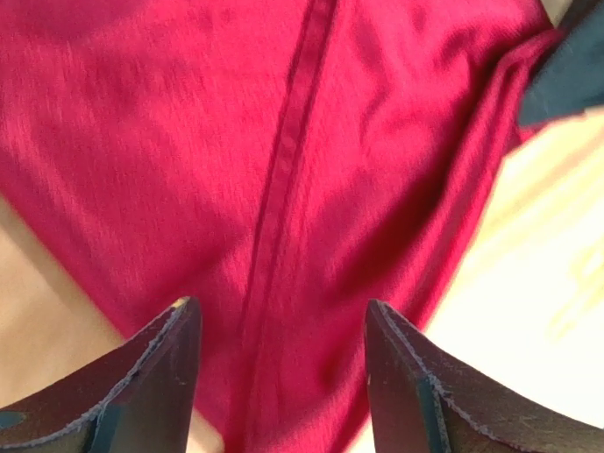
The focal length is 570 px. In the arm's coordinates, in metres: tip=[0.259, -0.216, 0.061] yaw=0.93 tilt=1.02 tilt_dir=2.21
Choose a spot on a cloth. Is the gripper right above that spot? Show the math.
Cloth: at (224, 91)
Going straight down, the gripper lands at: (219, 309)
Gap right in the picture ≈ 0.000 m
Gap up in the picture ≈ 0.076 m
Picture right, in the arm's axes = (cos(yaw), sin(yaw)) = (cos(0.93), sin(0.93)) = (0.598, 0.802)
Picture up, in the arm's axes = (-sin(yaw), cos(yaw)) = (-0.802, 0.598)
Move = gap right × picture right + gap up × picture up = 0.000 × (0.598, 0.802) + 0.076 × (-0.802, 0.598) = (-0.061, 0.045) m
Target = tip + move = (0.259, -0.216) + (-0.061, 0.045) = (0.198, -0.171) m
Length of the move = √((-0.061)² + 0.045²) = 0.076 m
Lined up (within 0.02 m)? 0.076 ≥ 0.02, so no
